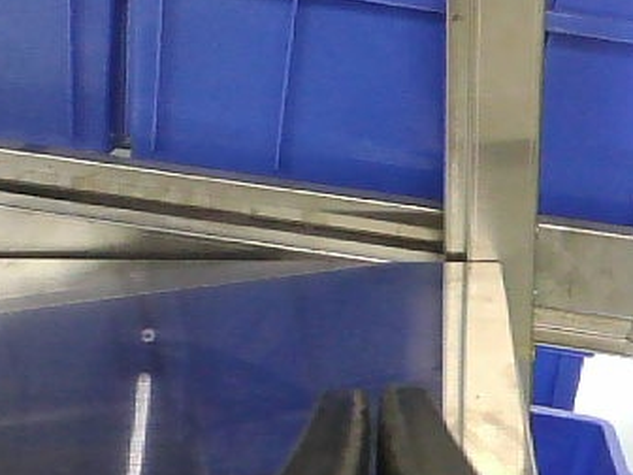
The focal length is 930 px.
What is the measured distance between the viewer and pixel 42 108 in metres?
0.79

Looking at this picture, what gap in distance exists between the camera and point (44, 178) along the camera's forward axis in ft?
2.33

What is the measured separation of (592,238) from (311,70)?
0.24 m

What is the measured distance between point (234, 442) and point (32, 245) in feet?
1.00

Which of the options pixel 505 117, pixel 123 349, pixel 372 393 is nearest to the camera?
pixel 372 393

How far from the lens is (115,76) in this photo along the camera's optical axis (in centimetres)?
77.4

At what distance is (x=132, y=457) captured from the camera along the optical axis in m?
0.43

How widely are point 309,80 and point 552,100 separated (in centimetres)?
18.4

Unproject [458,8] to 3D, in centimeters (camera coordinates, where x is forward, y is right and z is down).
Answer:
(58.5, 9.0, -14.5)

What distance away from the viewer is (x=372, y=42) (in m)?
0.69

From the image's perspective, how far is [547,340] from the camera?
721 millimetres

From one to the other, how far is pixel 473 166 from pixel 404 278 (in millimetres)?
88

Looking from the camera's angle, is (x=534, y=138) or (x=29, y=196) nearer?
(x=534, y=138)

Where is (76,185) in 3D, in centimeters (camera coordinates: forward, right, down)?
(71.0, -17.9, -3.9)

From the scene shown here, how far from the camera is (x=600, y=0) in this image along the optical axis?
661 mm

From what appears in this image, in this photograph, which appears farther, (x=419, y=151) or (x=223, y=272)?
(x=419, y=151)

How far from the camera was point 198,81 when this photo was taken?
71.9 cm

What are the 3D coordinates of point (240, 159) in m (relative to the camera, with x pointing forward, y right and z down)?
(0.737, -0.060, -0.062)

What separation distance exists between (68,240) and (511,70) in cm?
33.2

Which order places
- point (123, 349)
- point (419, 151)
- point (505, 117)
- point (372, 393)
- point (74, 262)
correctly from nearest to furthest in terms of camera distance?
point (372, 393), point (123, 349), point (505, 117), point (74, 262), point (419, 151)

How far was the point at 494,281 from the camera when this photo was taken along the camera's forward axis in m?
0.60

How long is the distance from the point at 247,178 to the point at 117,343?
0.673 ft

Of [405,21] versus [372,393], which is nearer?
[372,393]
